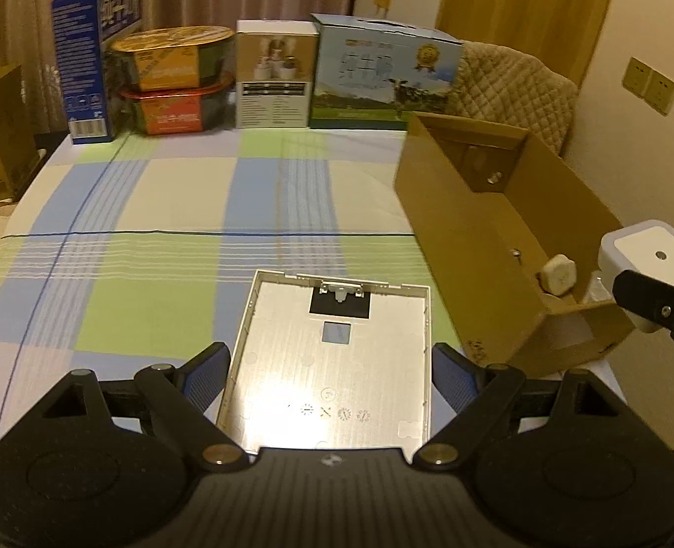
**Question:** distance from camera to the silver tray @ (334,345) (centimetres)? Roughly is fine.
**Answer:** 16

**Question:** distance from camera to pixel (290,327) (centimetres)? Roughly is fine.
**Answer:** 16

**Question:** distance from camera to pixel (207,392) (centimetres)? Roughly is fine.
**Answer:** 12

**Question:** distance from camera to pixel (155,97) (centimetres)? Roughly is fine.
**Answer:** 49

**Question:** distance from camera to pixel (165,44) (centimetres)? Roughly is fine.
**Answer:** 43

